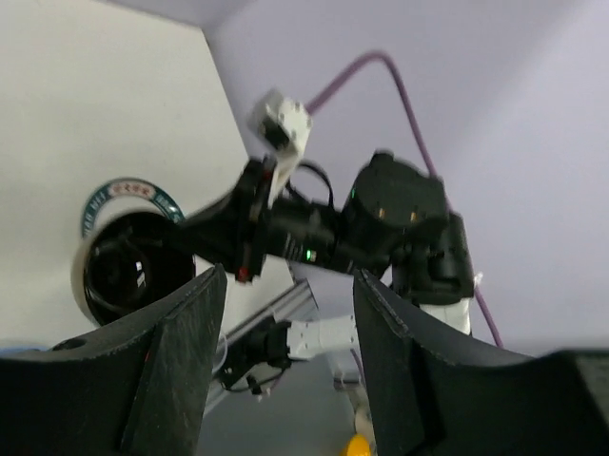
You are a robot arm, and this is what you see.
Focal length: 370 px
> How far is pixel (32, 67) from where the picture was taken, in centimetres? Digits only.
58
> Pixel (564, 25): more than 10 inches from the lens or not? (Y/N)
Y
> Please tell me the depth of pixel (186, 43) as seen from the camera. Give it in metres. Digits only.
0.88
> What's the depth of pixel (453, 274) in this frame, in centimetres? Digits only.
31
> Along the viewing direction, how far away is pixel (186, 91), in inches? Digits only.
33
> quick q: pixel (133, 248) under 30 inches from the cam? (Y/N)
Y
